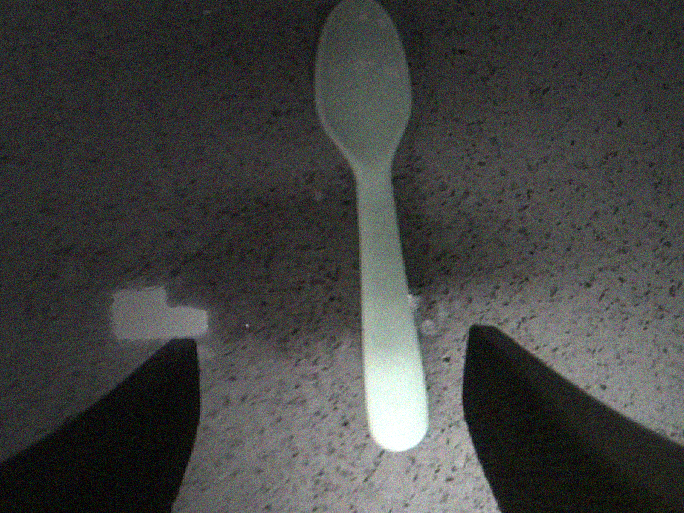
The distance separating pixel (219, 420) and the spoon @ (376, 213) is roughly 0.10 metres.
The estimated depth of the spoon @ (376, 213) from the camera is 0.18 metres.
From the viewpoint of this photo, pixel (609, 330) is 0.20 metres away.
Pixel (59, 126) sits 0.18 metres from the camera.
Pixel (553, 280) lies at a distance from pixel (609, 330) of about 0.03 metres.
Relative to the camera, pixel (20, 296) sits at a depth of 0.19 metres.
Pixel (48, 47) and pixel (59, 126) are 0.03 metres apart.
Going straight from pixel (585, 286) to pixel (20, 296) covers 0.21 metres.
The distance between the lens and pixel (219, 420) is 0.20 metres.
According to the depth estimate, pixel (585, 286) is 0.20 metres from the camera.
